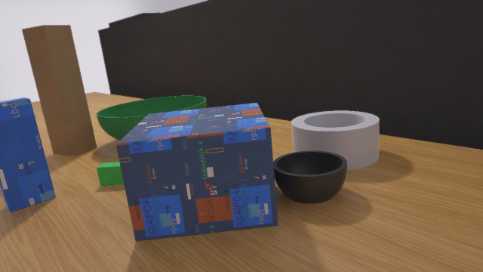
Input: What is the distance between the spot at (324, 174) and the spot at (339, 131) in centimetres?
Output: 9.3 centimetres.
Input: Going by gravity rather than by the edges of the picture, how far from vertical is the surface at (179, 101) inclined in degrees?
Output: 8 deg.
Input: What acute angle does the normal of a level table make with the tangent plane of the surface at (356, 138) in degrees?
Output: 0 deg.
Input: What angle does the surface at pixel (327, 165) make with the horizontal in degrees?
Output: 77 deg.
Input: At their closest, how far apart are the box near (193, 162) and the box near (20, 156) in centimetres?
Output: 12.3 centimetres.
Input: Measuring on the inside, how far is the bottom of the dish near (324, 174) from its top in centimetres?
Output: 2.8 centimetres.
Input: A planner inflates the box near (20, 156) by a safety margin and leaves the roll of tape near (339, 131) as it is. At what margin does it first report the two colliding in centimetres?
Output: 29.3 centimetres.
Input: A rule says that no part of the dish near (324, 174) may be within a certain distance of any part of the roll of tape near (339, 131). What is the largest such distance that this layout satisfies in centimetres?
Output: 2.6 centimetres.
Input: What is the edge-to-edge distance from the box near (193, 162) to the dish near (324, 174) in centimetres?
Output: 0.5 centimetres.
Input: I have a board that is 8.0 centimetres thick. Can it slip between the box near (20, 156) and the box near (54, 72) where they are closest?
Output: Yep.
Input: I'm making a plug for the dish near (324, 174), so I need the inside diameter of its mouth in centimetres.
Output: 6.5 centimetres.
